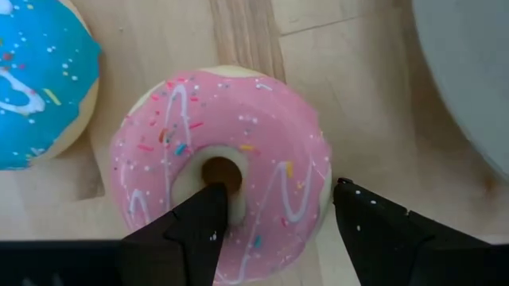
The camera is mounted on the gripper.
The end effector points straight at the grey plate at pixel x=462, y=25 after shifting 5.7cm right and 6.3cm up.
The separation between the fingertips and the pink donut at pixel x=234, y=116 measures 4.1cm.
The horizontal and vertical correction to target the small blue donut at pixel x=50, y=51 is 8.2cm left and 5.5cm up.
